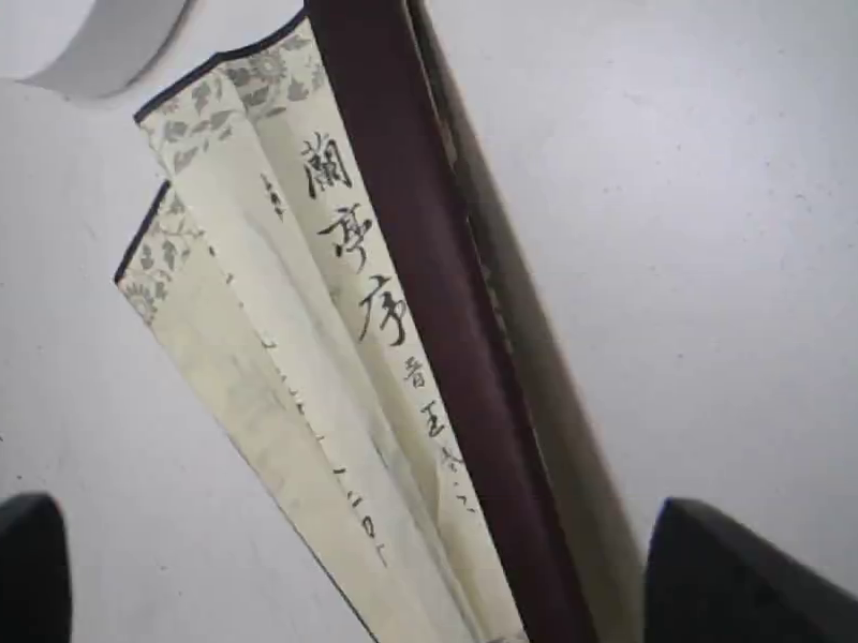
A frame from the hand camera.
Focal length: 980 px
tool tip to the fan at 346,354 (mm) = 117
